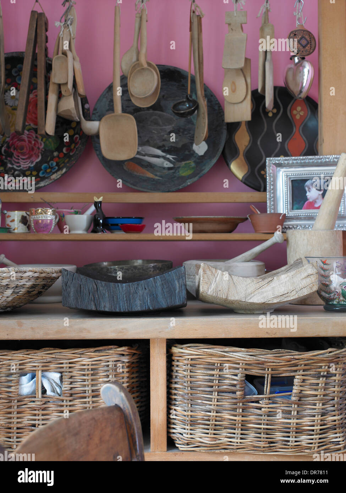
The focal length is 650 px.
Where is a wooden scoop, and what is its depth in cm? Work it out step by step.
Position in the image: (117, 122)
Opposite edges: (116, 6), (119, 160)
Size in the image = sqrt((119 - 116)^2 + (160 - 6)^2) = 154 px
Actual size ≈ 47.5 cm
Distance from the camera = focal length * actual size / size in the image = 650 * 47.5 / 154 = 200.5 cm
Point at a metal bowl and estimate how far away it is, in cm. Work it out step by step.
Position in the image: (127, 269)
Opposite edges: (77, 270), (171, 266)
Size in the image = sqrt((171 - 77)^2 + (270 - 266)^2) = 94 px
Actual size ≈ 25.8 cm
Distance from the camera = focal length * actual size / size in the image = 650 * 25.8 / 94 = 178.4 cm
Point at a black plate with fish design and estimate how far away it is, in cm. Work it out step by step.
Position in the image: (164, 137)
Opposite edges: (127, 185), (204, 86)
Size in the image = sqrt((204 - 127)^2 + (185 - 86)^2) = 125 px
Actual size ≈ 40.3 cm
Distance from the camera = focal length * actual size / size in the image = 650 * 40.3 / 125 = 209.6 cm
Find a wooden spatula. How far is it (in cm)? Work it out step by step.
Position in the image: (199, 95)
Opposite edges: (193, 12), (201, 143)
Size in the image = sqrt((201 - 193)^2 + (143 - 12)^2) = 131 px
Actual size ≈ 40.3 cm
Distance from the camera = focal length * actual size / size in the image = 650 * 40.3 / 131 = 200.0 cm
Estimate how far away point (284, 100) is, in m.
2.11
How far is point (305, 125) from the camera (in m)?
2.10
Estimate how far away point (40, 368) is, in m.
1.54
